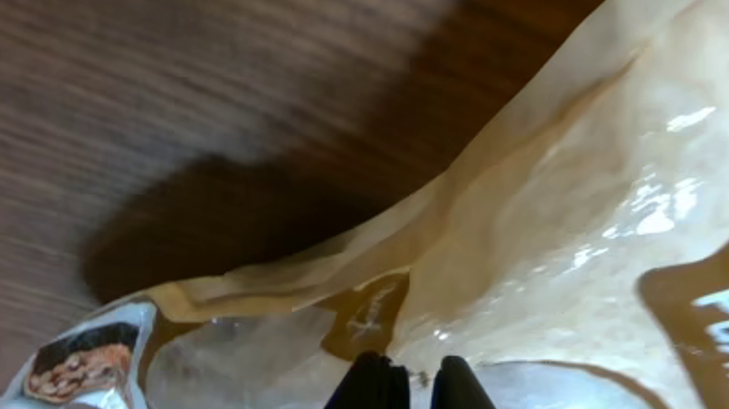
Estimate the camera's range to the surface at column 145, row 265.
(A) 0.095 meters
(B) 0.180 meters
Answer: (B)
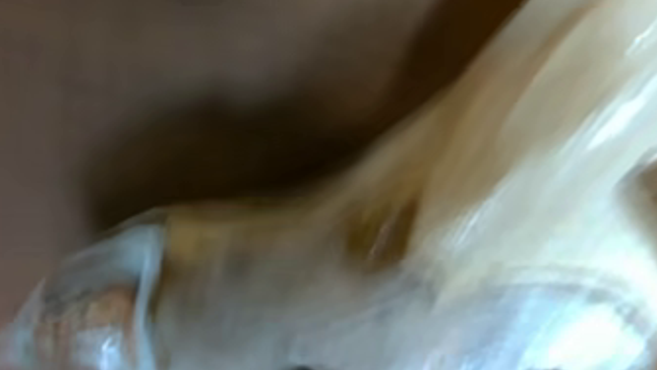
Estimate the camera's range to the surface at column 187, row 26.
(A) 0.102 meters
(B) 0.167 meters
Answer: (B)
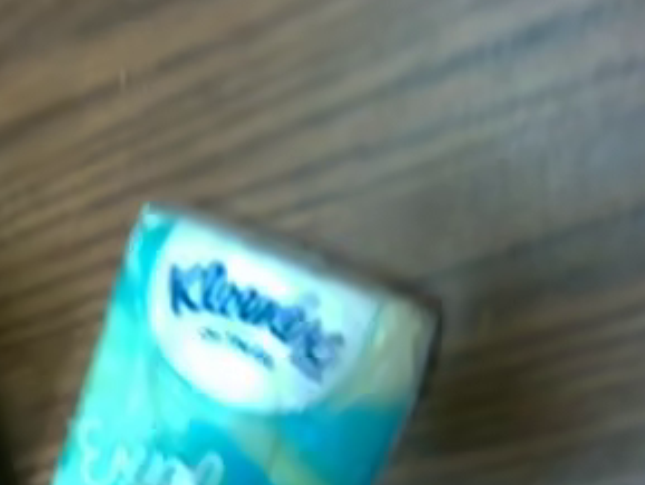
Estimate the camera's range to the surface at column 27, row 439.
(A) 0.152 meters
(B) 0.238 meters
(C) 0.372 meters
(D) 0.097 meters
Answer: (A)
